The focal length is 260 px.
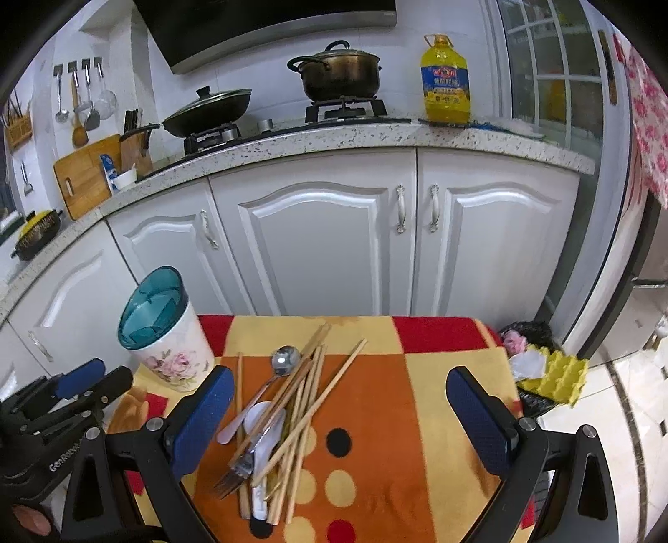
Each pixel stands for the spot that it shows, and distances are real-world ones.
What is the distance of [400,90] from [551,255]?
2.524 feet

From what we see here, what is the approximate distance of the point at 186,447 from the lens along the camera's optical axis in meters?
0.064

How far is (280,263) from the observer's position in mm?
623

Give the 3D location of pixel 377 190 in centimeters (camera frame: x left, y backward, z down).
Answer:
(-8.2, -48.4, -21.3)

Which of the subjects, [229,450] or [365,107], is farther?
[365,107]

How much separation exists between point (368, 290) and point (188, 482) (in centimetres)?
56.8

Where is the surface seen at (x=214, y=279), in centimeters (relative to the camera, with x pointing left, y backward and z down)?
(34.7, -67.5, -4.7)

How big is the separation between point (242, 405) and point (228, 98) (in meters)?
0.808

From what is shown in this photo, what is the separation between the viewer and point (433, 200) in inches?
18.83

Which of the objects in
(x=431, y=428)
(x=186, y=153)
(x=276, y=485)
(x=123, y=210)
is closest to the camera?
(x=276, y=485)

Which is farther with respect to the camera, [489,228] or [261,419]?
[489,228]

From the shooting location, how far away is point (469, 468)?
7.76 inches

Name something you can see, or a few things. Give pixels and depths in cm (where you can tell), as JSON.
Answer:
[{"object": "oil bottle", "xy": [445, 84]}, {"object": "metal spoon", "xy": [286, 359], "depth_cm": 32.4}, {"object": "yellow egg carton", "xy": [560, 376]}, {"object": "fork", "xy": [234, 476], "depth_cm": 21.4}, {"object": "white ceramic spoon", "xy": [274, 427], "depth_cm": 25.9}]

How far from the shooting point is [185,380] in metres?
0.296

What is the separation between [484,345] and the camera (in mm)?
316

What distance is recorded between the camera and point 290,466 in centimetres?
22.6

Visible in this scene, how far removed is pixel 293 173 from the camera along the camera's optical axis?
0.472m

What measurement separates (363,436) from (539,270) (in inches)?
26.02
